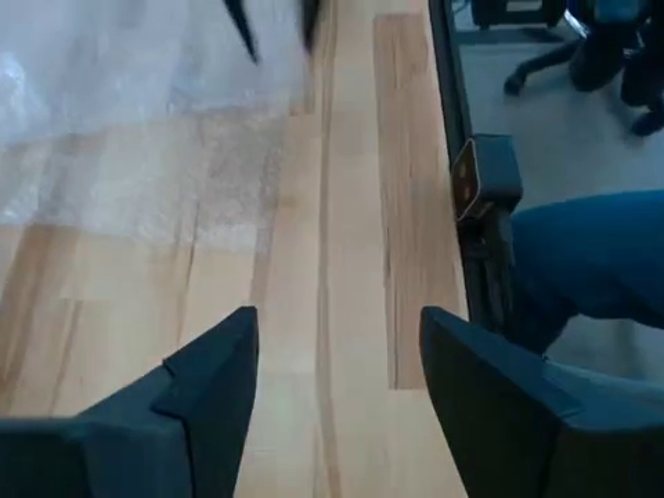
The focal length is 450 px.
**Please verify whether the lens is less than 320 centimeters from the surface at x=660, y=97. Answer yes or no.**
Yes.

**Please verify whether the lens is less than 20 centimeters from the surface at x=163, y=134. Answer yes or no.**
No.

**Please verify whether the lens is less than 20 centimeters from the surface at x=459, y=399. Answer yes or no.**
Yes.

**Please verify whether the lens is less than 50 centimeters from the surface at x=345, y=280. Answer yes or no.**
Yes.

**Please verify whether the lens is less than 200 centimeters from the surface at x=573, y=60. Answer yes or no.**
Yes.

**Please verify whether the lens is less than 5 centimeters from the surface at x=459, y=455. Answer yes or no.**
No.

